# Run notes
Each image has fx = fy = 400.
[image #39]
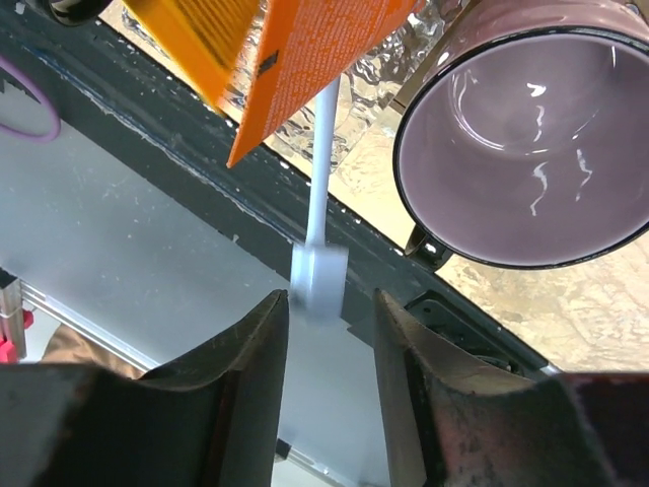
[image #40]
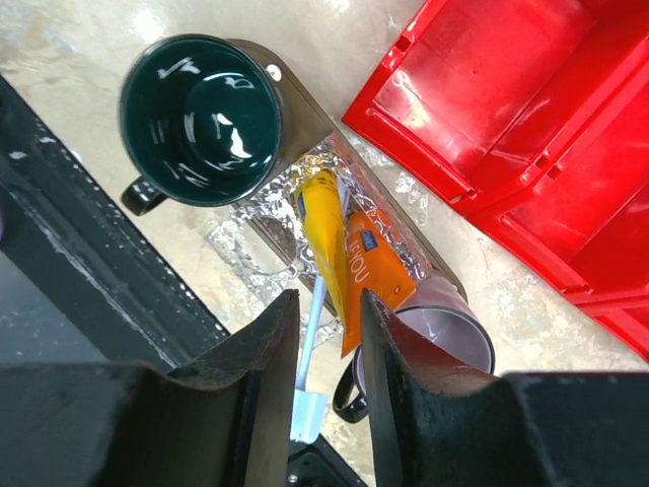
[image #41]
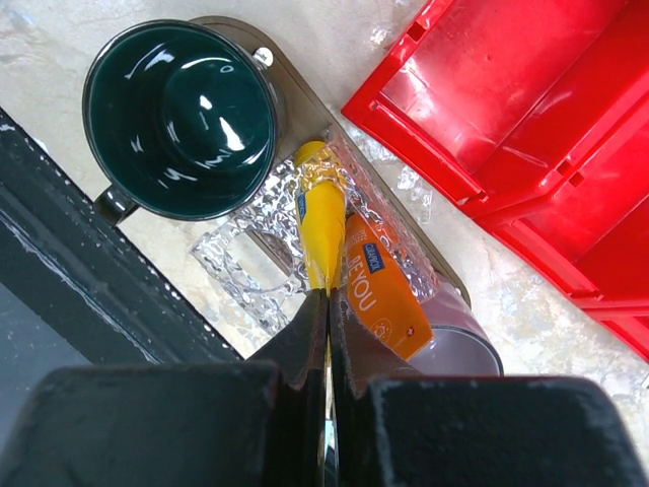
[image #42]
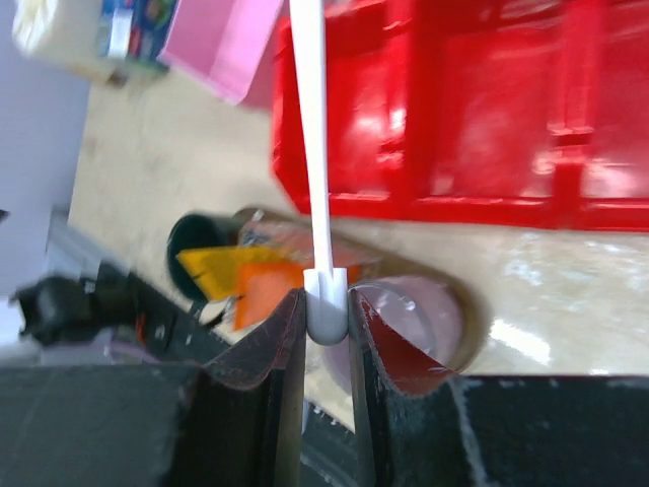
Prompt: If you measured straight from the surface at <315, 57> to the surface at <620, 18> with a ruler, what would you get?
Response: Somewhere around 29.0 cm.

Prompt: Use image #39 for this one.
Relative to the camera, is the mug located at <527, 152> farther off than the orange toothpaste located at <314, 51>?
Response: yes

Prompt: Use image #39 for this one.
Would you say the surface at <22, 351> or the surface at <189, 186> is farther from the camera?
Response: The surface at <22, 351>, I'd say.

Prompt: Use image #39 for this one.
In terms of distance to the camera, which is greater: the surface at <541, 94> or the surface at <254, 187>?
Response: I'd go with the surface at <254, 187>.

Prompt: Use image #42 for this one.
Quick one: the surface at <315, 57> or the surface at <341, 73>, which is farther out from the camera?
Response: Looks like the surface at <341, 73>.

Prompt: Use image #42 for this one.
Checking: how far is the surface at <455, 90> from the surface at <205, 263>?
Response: roughly 25.9 cm

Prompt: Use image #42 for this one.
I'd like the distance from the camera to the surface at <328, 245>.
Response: I'd say 14.8 cm.

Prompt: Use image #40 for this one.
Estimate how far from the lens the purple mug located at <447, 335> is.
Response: Depth: 31.4 cm.

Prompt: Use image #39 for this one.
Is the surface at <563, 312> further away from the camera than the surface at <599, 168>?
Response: yes

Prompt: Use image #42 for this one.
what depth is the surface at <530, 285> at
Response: Its depth is about 32.9 cm.

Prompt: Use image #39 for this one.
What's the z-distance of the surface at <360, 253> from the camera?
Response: Roughly 33.7 cm.

